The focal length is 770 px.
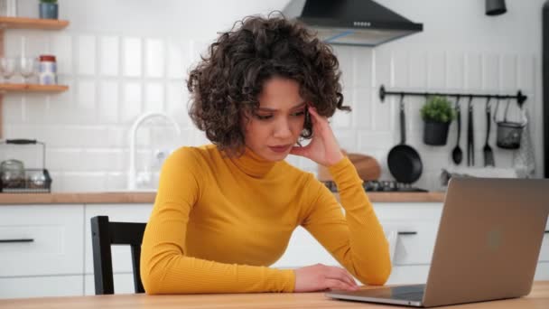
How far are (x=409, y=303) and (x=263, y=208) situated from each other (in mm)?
647

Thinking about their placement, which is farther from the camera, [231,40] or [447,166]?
[447,166]

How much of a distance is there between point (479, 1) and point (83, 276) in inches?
103

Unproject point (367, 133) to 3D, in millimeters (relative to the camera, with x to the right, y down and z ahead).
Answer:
(498, -113, 4113)

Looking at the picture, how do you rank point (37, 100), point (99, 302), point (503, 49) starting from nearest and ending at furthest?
point (99, 302) < point (37, 100) < point (503, 49)

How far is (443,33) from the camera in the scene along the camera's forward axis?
13.9ft

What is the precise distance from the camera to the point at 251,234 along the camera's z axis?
179cm

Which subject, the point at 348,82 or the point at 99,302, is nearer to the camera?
the point at 99,302

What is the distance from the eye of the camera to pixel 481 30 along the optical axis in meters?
4.32

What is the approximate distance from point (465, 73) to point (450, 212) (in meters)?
3.21

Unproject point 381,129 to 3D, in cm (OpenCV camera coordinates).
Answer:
(57, -13, 414)

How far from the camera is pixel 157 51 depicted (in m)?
3.80

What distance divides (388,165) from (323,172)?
17.9 inches

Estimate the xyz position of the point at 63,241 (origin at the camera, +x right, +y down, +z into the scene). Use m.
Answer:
(-0.83, 0.34, 3.04)

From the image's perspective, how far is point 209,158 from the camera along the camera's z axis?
1.85m

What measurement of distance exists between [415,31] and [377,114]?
1.85 feet

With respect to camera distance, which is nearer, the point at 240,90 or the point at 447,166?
the point at 240,90

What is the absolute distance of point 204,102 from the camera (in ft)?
5.96

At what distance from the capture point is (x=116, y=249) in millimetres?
3135

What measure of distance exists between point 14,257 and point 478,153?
2529 mm

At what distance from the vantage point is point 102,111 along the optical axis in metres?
3.72

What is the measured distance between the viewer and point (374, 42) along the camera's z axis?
4020 mm

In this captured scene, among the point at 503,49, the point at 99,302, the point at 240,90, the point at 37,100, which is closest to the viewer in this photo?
the point at 99,302
